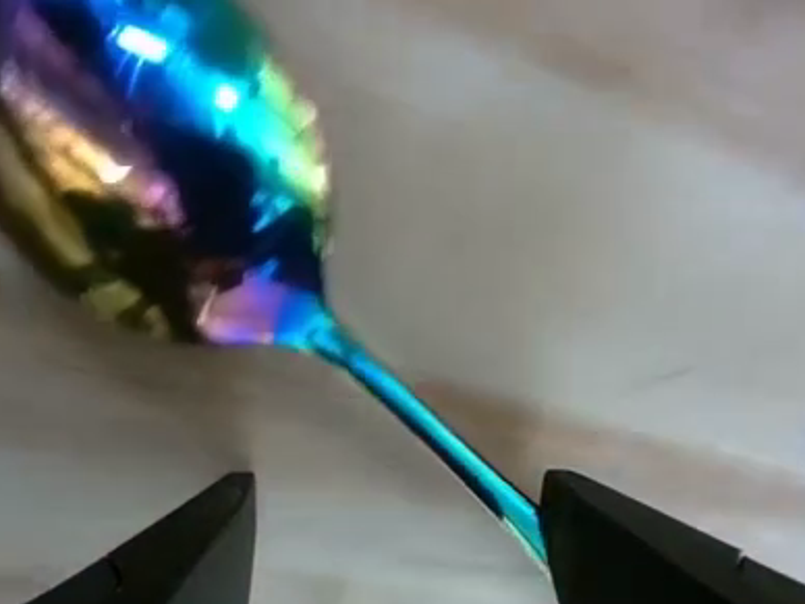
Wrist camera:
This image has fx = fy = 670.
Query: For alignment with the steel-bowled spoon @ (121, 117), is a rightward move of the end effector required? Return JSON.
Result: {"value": false}
